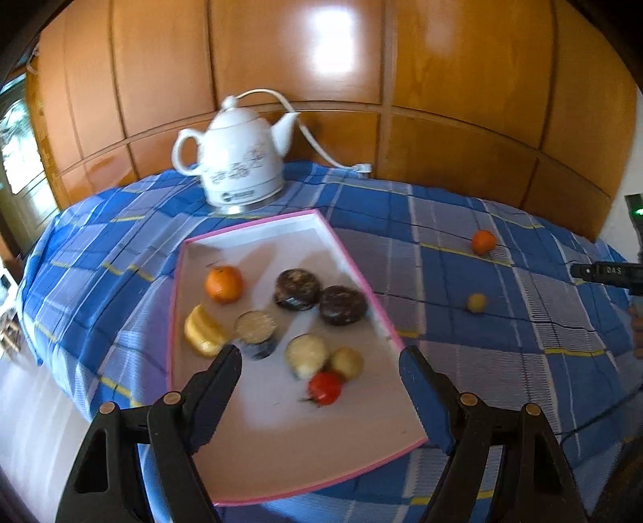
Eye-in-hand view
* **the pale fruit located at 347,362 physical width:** 2.7 cm
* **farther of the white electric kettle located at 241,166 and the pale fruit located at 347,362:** the white electric kettle
